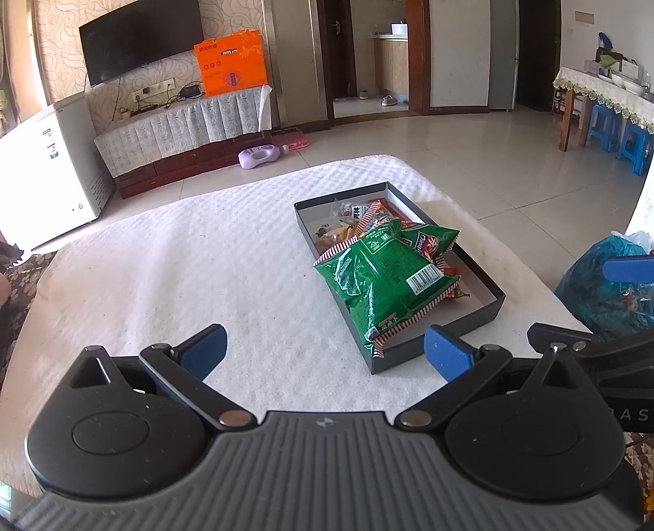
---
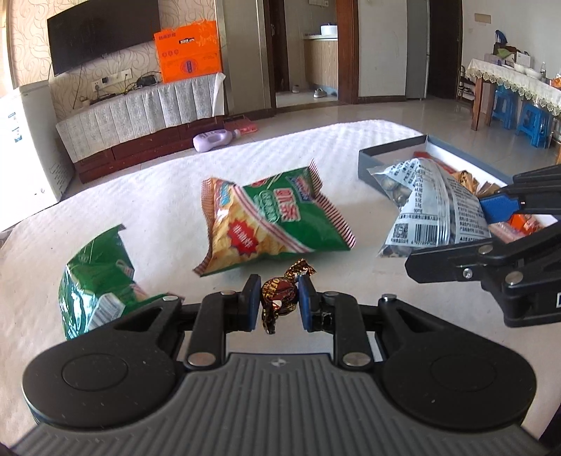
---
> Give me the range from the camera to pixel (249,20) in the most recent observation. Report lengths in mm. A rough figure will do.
1643mm
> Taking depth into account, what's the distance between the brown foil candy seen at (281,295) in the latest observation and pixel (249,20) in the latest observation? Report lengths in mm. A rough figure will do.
2241mm
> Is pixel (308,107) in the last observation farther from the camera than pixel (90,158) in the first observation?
Yes
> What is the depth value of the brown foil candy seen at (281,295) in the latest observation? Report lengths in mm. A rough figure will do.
143mm
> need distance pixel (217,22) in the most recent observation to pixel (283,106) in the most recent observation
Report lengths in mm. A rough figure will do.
1149mm
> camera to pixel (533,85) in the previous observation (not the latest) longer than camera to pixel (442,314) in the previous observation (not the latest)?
Yes
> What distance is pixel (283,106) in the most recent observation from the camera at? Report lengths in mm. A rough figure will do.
2526mm
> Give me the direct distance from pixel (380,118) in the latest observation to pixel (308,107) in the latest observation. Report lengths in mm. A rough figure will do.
722mm
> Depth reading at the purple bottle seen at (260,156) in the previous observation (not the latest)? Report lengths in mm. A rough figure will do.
1803mm
